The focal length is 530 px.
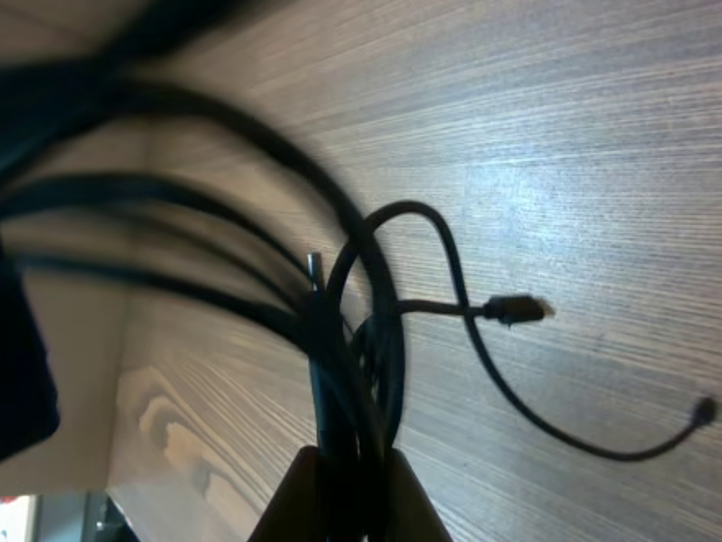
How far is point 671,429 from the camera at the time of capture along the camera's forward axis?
250 millimetres

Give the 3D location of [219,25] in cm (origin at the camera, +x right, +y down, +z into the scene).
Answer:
(-17.5, -30.3, 65.6)

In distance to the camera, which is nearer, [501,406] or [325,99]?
[501,406]

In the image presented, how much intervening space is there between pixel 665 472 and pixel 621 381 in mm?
45

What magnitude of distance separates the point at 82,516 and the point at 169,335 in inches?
84.51

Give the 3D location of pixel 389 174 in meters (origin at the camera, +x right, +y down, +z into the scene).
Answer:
(0.022, -0.073, 0.408)

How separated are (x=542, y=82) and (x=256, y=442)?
0.405 metres

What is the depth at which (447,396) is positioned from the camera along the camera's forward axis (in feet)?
1.151

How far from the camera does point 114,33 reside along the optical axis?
2.466ft

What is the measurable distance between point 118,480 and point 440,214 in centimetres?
71.3

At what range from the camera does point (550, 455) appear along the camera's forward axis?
29.4 centimetres

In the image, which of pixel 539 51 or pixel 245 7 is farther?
pixel 245 7

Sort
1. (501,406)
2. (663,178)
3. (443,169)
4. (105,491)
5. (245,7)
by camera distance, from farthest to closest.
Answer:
(105,491)
(245,7)
(443,169)
(501,406)
(663,178)

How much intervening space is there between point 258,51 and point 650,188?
0.446m

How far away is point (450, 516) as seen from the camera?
1.119 feet

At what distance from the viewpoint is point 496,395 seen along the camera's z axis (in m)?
0.323

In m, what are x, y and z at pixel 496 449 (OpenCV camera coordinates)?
(0.082, 0.108, 0.320)

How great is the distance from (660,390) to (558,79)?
0.178 m

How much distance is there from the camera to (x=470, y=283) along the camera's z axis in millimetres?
344

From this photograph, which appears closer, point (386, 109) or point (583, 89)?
point (583, 89)

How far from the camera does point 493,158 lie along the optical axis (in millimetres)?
338

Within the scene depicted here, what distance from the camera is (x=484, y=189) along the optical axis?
0.341m

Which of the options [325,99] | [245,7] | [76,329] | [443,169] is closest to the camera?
[443,169]
